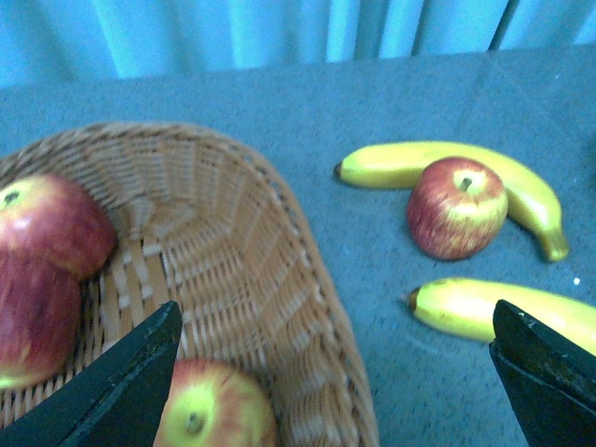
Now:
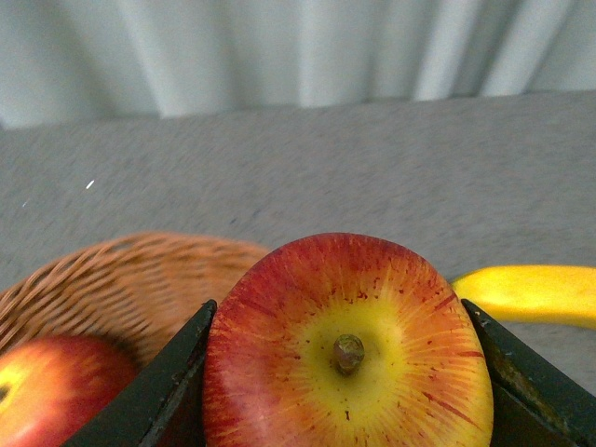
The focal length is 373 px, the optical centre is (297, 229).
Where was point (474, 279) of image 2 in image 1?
[356, 154]
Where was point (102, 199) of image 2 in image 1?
hidden
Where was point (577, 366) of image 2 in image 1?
hidden
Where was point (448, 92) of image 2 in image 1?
[351, 56]
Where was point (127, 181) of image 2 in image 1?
[92, 120]
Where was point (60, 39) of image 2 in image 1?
[29, 11]
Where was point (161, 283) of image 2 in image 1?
[125, 158]
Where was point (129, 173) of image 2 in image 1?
[94, 115]
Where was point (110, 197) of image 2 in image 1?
hidden
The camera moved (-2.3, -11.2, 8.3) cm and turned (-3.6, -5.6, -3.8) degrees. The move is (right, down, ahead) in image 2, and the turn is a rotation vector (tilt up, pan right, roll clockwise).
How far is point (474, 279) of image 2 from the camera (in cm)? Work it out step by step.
Match in image 1: (356, 154)
Lens distortion: small
Corrected for the turn = (356, 154) rotated by (3.6, 5.6, 3.8) degrees = (401, 133)
Disparity in y = 133 - 279 = -146 px
Pixels from centre = 133 - 229 = -96 px
Depth = (focal length × move down - pixels from centre × move ahead) / disparity = (373 × (-11.2) - (-96) × 8.3) / (-146) = (-4177.6 - (-796.8)) / (-146) = -3380.8 / (-146) = 23.2 cm
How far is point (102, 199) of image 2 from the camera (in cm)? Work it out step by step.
Match in image 1: hidden, so can't triangulate
Depth by eye ≈ 30.8 cm
